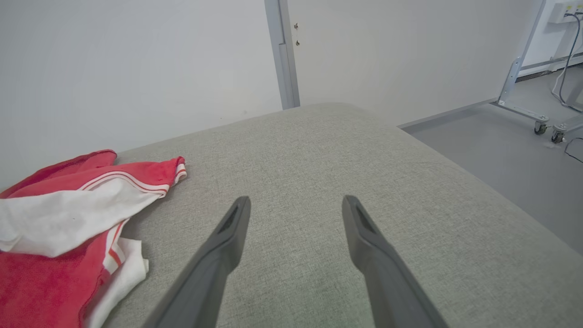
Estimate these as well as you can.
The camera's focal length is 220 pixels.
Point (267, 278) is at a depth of 17.0 centimeters.
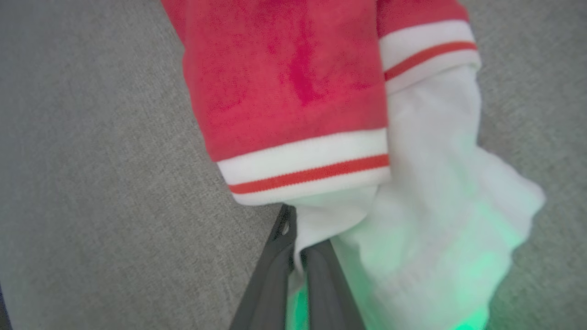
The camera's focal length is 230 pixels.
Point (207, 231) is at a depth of 9.7 centimeters.
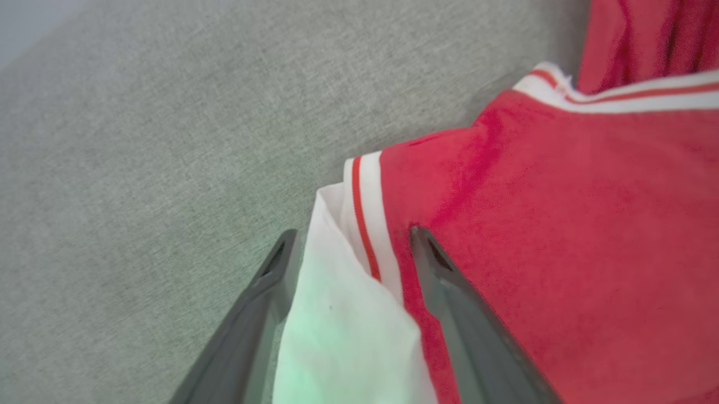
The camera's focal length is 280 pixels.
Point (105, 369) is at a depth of 12.7 centimeters.
